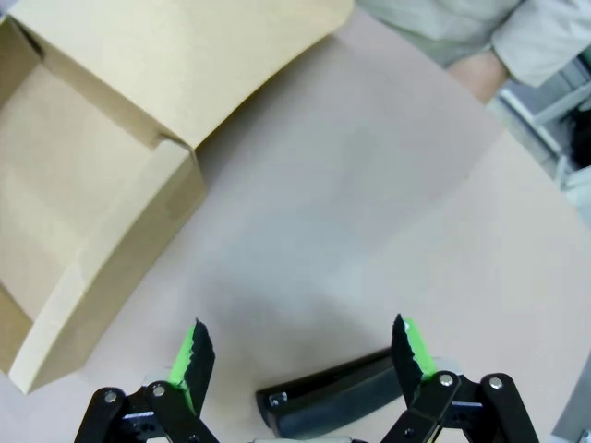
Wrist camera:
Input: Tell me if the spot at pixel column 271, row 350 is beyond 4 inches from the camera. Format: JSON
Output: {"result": true}
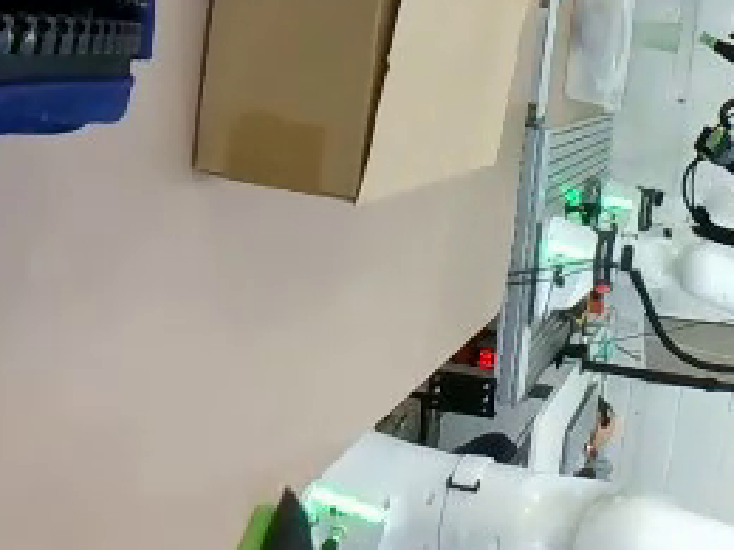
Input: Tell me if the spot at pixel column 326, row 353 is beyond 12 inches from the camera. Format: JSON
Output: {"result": true}
